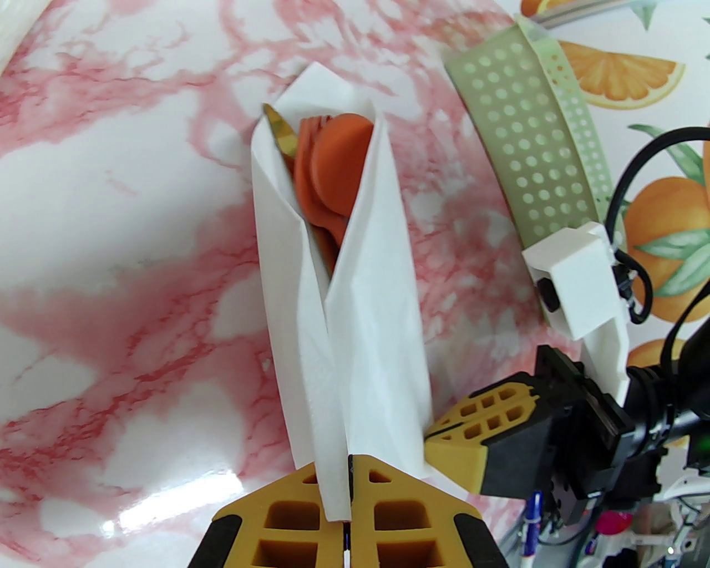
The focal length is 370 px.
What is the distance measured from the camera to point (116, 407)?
4.01 inches

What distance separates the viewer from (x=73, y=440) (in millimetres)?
89

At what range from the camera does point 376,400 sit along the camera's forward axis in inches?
5.39

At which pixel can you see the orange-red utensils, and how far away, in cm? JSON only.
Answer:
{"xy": [334, 166], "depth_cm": 14.2}

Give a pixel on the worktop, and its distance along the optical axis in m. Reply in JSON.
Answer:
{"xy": [111, 249], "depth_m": 0.107}

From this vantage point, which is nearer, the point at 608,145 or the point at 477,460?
the point at 477,460

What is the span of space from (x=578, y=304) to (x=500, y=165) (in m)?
0.183

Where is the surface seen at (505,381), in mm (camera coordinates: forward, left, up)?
(193, -90, -54)

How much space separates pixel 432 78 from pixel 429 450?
0.844 feet

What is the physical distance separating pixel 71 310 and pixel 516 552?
1.461 ft

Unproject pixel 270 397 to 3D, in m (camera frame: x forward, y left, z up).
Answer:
(0.141, 0.029, -0.044)

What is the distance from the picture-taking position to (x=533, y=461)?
154 millimetres

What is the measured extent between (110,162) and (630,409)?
0.267m

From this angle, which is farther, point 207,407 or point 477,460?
point 477,460

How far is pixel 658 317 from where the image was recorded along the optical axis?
500mm

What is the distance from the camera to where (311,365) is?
0.247ft

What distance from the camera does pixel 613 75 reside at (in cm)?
47.4

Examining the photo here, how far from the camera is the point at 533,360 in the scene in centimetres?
31.1

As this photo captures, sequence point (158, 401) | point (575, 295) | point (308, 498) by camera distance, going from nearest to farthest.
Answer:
1. point (308, 498)
2. point (158, 401)
3. point (575, 295)

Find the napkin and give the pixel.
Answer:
(360, 310)
